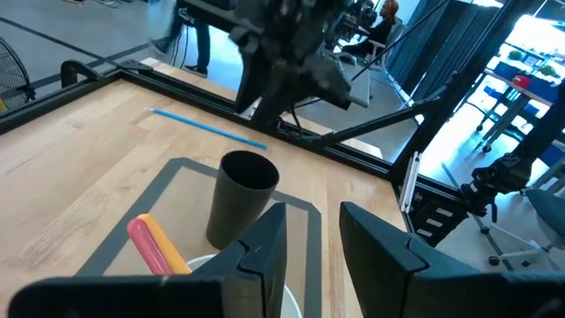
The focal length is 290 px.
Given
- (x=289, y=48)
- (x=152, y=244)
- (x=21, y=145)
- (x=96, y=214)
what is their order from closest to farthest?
(x=152, y=244)
(x=289, y=48)
(x=96, y=214)
(x=21, y=145)

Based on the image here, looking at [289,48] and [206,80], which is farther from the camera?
[206,80]

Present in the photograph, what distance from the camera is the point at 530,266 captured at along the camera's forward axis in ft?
7.073

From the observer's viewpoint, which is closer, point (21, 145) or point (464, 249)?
point (21, 145)

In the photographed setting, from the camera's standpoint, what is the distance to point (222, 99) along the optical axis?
0.734 metres

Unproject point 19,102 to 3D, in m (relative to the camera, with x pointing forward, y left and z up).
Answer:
(1.407, 1.317, 0.298)

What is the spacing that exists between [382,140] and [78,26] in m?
3.493

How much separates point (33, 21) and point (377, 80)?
481.0 cm

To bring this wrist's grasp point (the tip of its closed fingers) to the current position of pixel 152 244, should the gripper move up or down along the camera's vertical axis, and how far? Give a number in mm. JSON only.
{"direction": "down", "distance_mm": 57}

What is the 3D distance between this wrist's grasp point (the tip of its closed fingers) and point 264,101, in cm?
22.9

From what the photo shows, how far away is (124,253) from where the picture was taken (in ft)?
1.148

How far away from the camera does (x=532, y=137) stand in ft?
2.168

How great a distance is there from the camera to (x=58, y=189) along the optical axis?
387mm

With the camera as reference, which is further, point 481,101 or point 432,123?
point 481,101

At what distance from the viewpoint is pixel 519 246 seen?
232.4 centimetres

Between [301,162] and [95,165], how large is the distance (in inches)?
15.87

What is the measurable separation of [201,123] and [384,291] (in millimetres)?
627

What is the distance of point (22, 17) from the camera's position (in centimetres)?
275.1

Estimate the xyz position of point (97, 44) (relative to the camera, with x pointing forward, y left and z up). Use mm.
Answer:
(2860, 1894, 1185)

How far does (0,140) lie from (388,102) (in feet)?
14.613

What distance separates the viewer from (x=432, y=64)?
437.1 cm

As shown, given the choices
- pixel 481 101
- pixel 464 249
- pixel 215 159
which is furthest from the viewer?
pixel 481 101

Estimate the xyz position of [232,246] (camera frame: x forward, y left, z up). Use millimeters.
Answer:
(71, 13, -21)

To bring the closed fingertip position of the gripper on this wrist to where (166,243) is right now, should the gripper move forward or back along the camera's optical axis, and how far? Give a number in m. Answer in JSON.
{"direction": "forward", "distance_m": 0.168}

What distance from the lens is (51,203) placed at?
0.367 m

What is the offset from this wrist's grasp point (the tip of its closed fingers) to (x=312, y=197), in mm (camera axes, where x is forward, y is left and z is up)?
(468, -47, -53)

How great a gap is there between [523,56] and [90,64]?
16.882 ft
